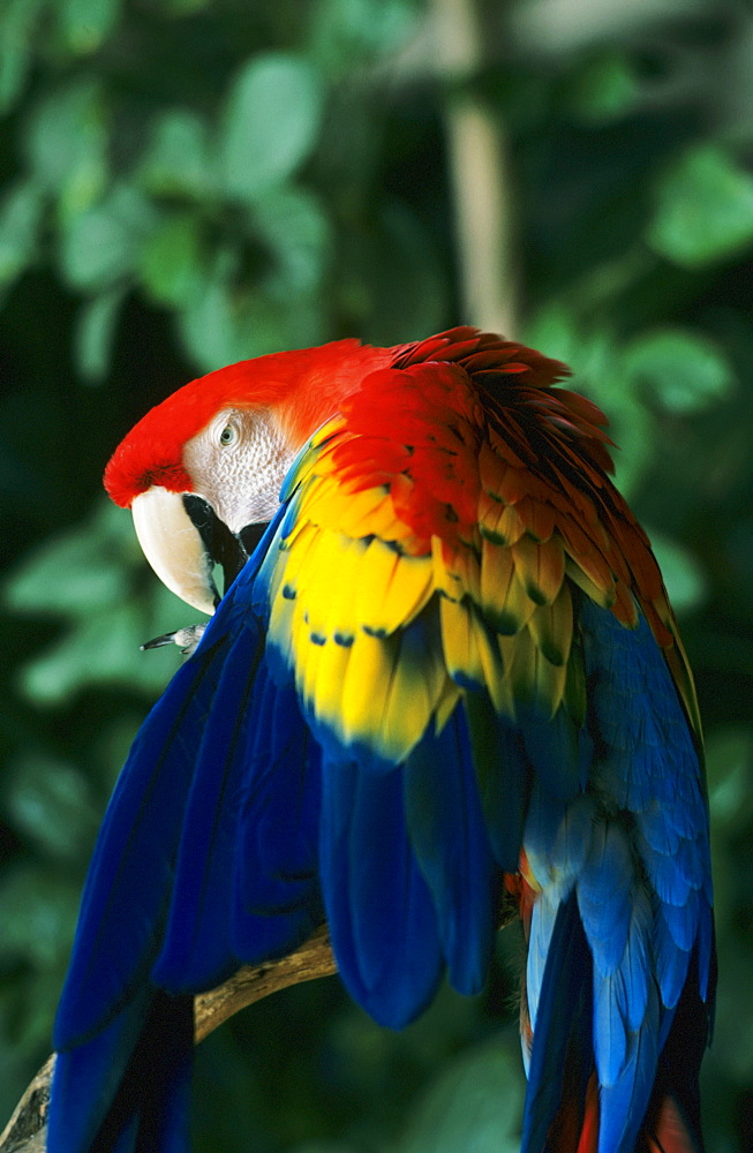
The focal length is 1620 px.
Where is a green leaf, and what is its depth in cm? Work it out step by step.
Position in the image: (269, 123)
Edges: (241, 198), (293, 57)
Size in the image = sqrt((293 - 241)^2 + (198 - 57)^2) = 150 px
Real size ≈ 8.0 cm
Depth = focal length * real size / size in the image = 1620 * 8.0 / 150 = 86.4 cm
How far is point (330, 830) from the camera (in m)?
0.455
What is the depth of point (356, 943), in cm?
44.5
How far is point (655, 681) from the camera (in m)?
0.512
